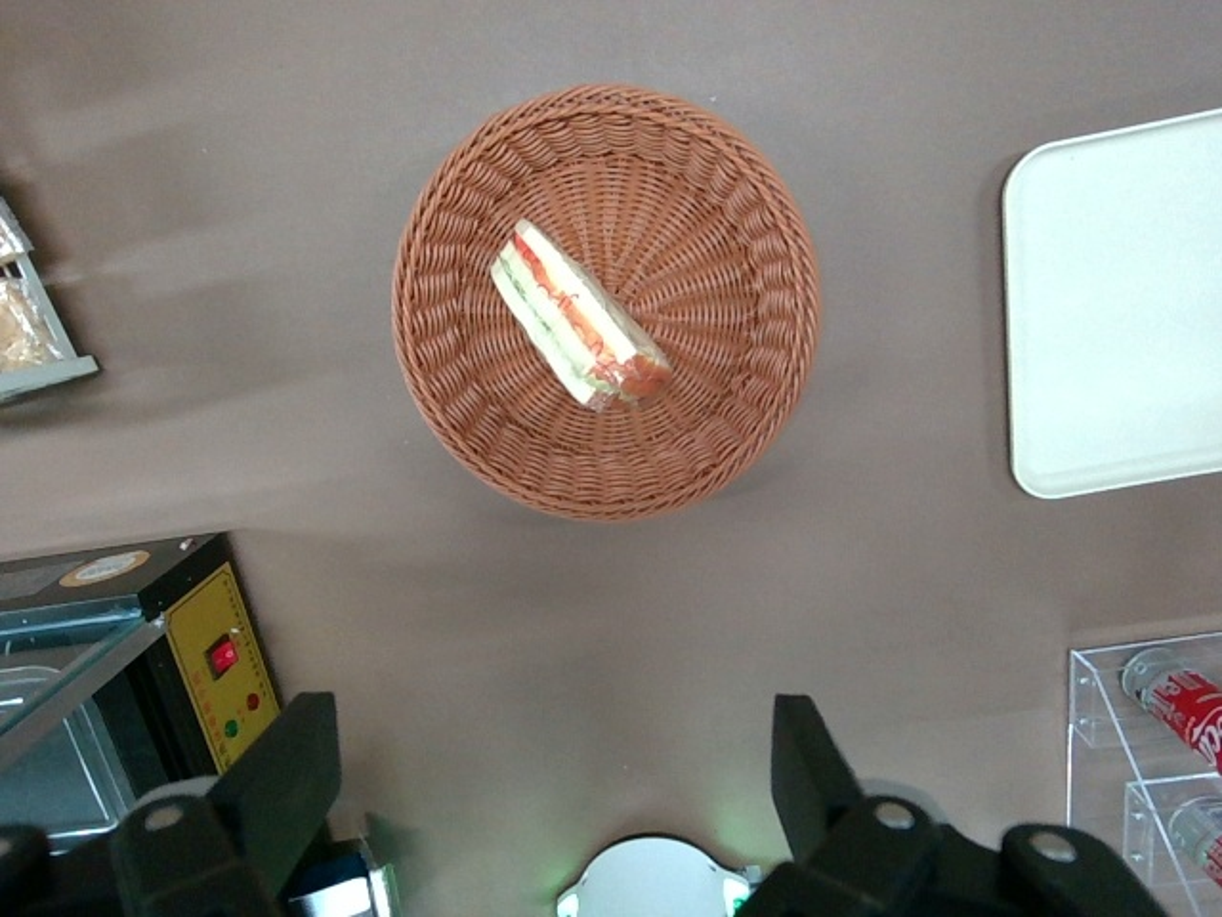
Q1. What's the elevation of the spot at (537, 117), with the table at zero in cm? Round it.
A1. Its height is 6 cm.

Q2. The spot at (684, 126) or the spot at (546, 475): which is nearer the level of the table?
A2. The spot at (546, 475) is lower.

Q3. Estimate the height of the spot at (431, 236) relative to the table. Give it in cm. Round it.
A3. Its height is 5 cm.

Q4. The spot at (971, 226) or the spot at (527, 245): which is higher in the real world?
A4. The spot at (527, 245) is higher.

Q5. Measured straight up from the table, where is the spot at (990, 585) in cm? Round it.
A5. It's 0 cm up.

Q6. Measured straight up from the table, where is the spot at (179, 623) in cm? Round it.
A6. Its height is 9 cm.

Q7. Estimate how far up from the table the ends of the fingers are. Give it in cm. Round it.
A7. The tips are 43 cm up.

